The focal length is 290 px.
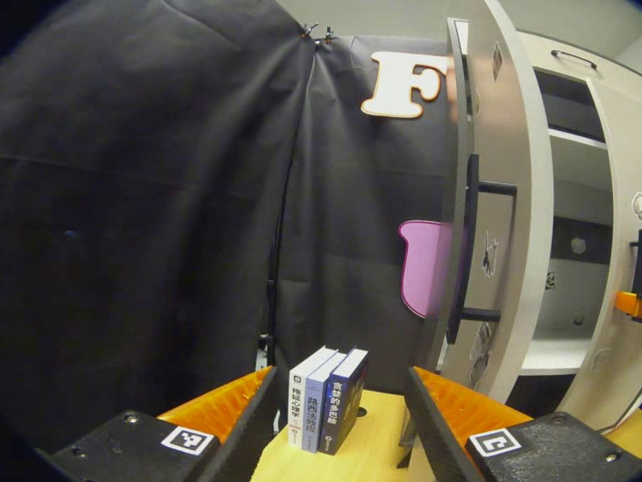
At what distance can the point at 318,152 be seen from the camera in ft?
2.477

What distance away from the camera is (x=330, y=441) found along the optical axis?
1.428 feet

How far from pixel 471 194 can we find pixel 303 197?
24.22 inches

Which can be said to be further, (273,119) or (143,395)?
(273,119)

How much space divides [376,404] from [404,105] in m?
0.978

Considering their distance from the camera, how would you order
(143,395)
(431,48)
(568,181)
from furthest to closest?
(431,48), (568,181), (143,395)

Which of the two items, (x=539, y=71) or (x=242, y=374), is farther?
(x=242, y=374)

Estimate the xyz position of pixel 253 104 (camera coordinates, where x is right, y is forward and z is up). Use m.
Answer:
(-0.167, 0.580, 0.364)

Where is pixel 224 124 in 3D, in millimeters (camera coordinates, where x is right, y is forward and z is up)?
(-210, 528, 282)

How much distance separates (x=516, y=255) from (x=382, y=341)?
0.666 metres

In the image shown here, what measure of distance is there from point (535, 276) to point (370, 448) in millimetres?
618

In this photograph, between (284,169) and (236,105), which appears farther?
(284,169)

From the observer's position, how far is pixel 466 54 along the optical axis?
1.118 ft

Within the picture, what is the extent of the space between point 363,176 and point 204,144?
42.2 centimetres

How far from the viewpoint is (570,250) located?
488 mm

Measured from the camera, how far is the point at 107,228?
370mm

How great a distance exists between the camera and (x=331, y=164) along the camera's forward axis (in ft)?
2.498

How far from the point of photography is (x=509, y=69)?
134mm

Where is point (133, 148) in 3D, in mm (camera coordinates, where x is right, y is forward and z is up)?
(-324, 377, 179)

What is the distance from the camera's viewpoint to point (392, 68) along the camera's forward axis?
27.34 inches

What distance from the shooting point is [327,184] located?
764 mm

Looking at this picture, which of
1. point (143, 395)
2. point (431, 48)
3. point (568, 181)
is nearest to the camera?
point (143, 395)

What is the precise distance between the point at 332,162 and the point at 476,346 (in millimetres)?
676
